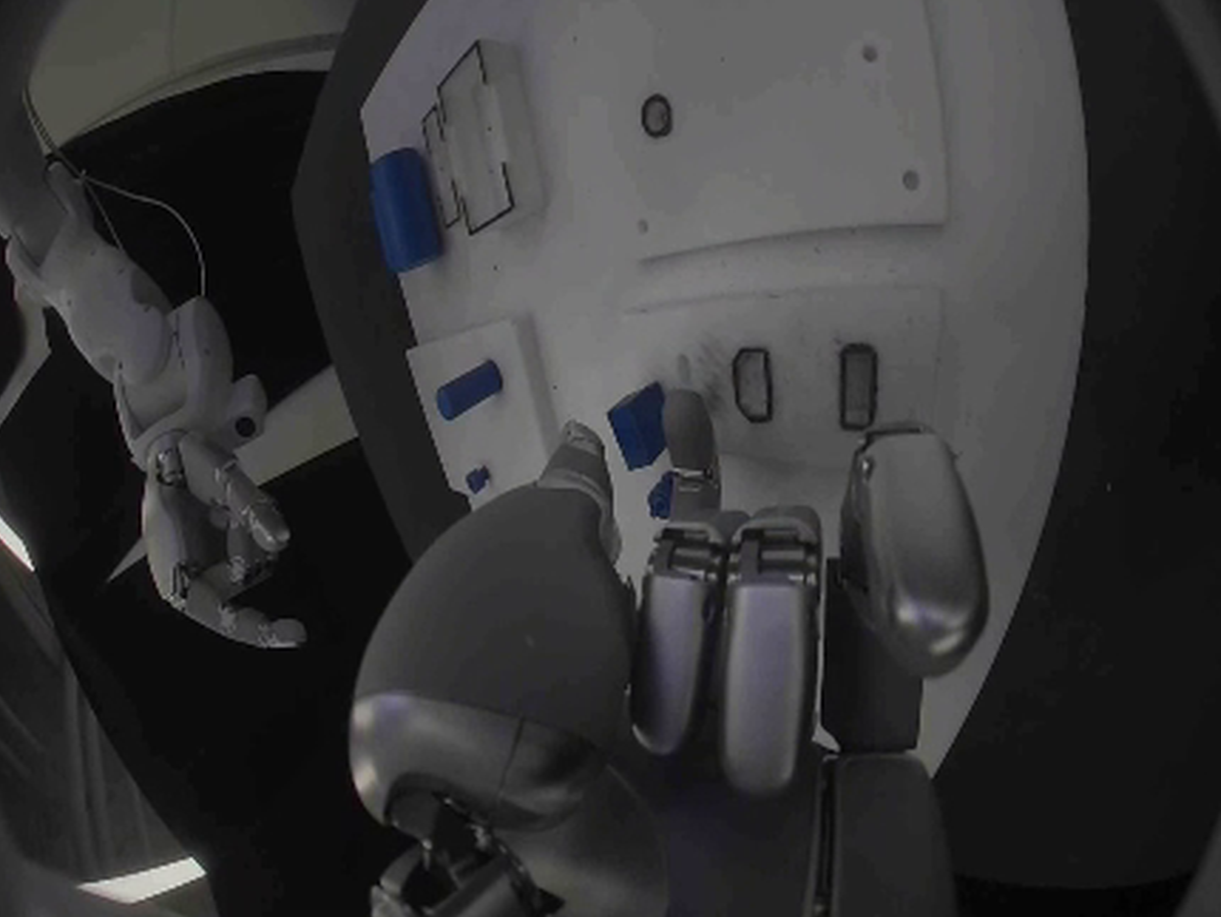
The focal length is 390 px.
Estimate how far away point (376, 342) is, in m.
0.331
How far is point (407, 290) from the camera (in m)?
0.255
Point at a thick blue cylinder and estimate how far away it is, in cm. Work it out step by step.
Position in the image: (407, 228)
Edge pixels: (392, 151), (415, 265)
Size in the image = √((415 - 392)² + (265 - 151)²) = 116 px
Actual size ≈ 5.8 cm
Depth = focal length · actual size / size in the image = 390 · 5.8 / 116 = 19.5 cm
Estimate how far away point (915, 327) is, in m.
0.091
